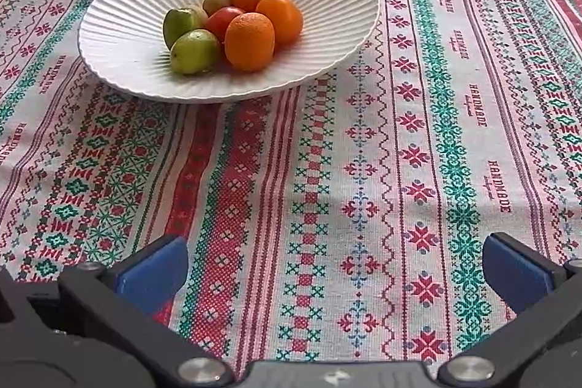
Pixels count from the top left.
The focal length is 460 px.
Would you say the orange located at (248,42) is narrower than 0.02m? (yes/no)
no
What displacement of the orange located at (248,42), in camera-frame left/right, up/down and forward/back, would make it coincide with the green fruit located at (193,53)? Give it in metres.
left 0.035m, down 0.005m and forward 0.002m
With the white ribbed plate located at (122,45) as reference, answer right or left: where is the orange located at (248,42) in the image?
right
